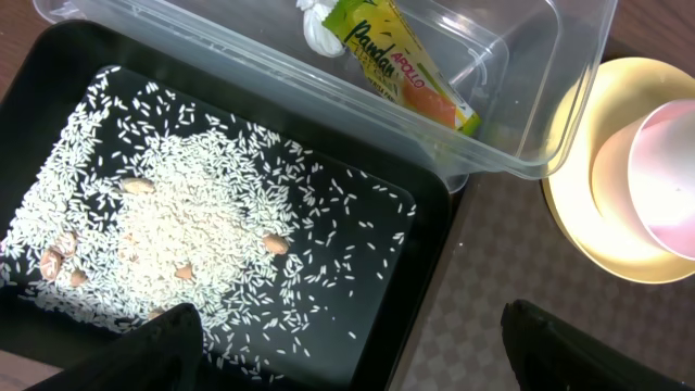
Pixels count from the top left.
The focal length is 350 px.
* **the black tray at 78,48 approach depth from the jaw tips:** 0.168 m
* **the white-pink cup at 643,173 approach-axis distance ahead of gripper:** 0.194 m
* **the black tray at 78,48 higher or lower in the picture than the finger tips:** higher
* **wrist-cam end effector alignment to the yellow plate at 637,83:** 0.255 m to the right, then 0.026 m up
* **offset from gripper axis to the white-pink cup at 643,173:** 0.241 m to the right, then 0.037 m down
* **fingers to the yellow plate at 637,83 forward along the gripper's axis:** 0.249 m
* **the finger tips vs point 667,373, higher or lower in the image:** higher
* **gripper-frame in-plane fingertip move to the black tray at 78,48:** 0.171 m to the left, then 0.059 m up
